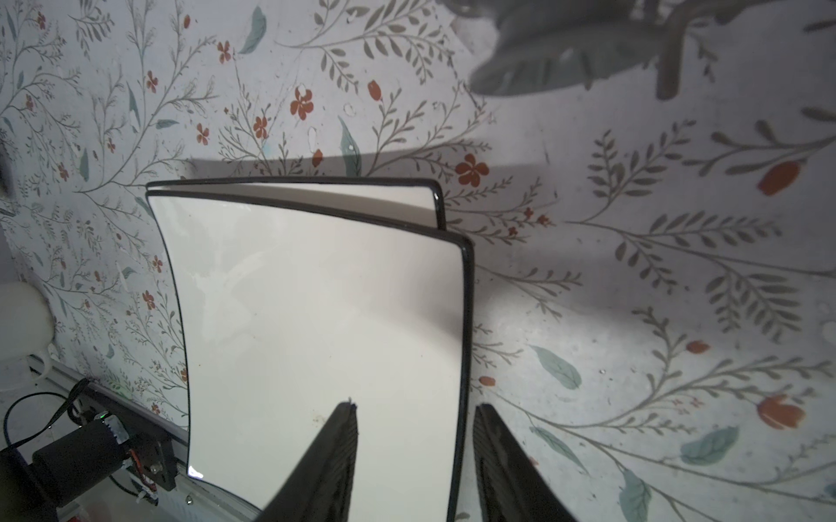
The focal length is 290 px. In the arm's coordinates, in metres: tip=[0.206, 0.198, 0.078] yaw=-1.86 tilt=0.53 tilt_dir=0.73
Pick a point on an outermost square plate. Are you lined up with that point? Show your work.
Outermost square plate: at (326, 299)
Where the gripper would land: (450, 359)
Gap right in the picture ≈ -0.071 m
Gap up in the picture ≈ 0.014 m
Picture right, in the arm's axes = (cos(yaw), sin(yaw)) = (cos(-1.86), sin(-1.86)) = (-0.285, -0.958)
Picture up, in the arm's axes = (-sin(yaw), cos(yaw)) = (0.958, -0.285)
Move = gap right × picture right + gap up × picture up = -0.071 × (-0.285, -0.958) + 0.014 × (0.958, -0.285) = (0.034, 0.064) m
Target = tip + move = (0.206, 0.198) + (0.034, 0.064) = (0.240, 0.262) m
Distance to move = √(0.034² + 0.064²) = 0.072 m
Lined up (within 0.02 m)? 0.072 ≥ 0.02, so no
